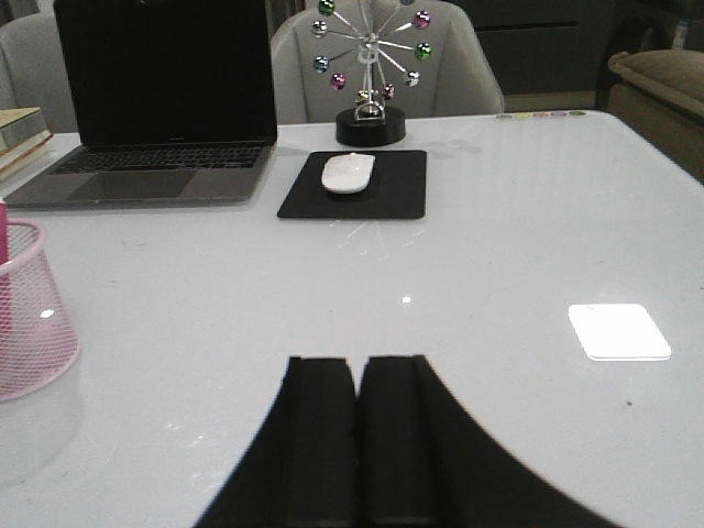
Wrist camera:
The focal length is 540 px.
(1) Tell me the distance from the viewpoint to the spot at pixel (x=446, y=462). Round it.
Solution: 0.08 m
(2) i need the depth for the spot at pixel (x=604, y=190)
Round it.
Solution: 0.61 m
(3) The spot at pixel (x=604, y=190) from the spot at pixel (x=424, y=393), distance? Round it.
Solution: 0.59 m
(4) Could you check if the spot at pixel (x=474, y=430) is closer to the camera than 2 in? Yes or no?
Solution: no
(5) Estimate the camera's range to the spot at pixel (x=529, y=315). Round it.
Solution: 0.43 m
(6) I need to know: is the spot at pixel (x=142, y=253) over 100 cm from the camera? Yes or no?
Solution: no
